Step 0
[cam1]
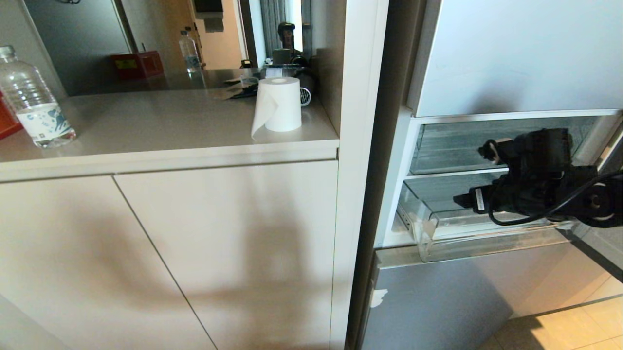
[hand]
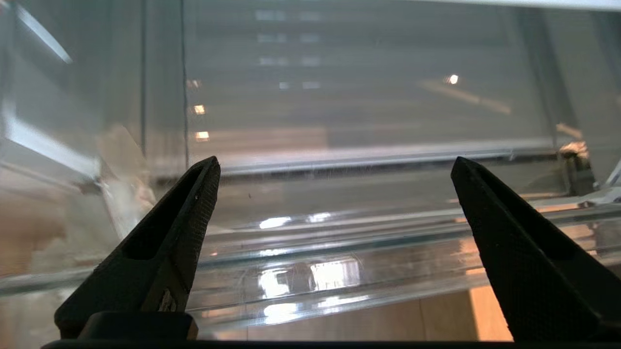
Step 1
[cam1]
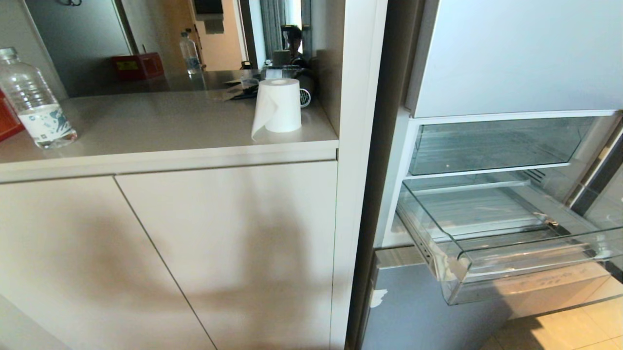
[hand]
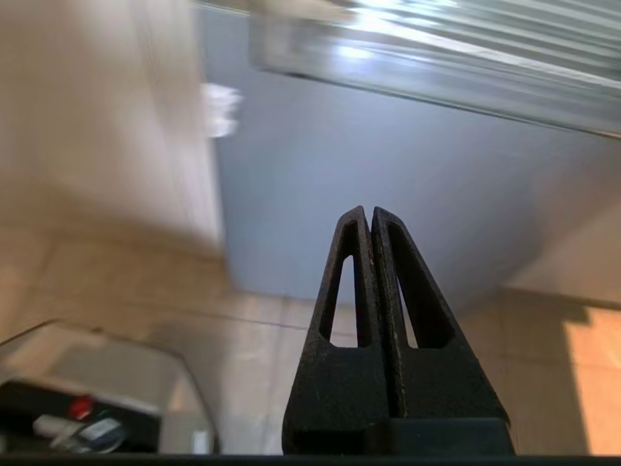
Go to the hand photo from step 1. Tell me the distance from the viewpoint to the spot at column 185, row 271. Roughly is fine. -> Along the camera's viewing axis, the spot at column 185, row 271 is 1061 mm out.
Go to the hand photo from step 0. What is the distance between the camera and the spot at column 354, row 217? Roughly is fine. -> Looking through the camera, the spot at column 354, row 217 is about 308 mm away.
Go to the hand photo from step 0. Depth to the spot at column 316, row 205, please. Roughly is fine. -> In camera coordinates, the spot at column 316, row 205 has a depth of 302 mm.
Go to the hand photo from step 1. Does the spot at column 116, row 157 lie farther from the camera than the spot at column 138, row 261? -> no
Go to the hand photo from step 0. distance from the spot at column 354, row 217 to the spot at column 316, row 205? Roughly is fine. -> From the spot at column 354, row 217 to the spot at column 316, row 205 it is 40 mm.
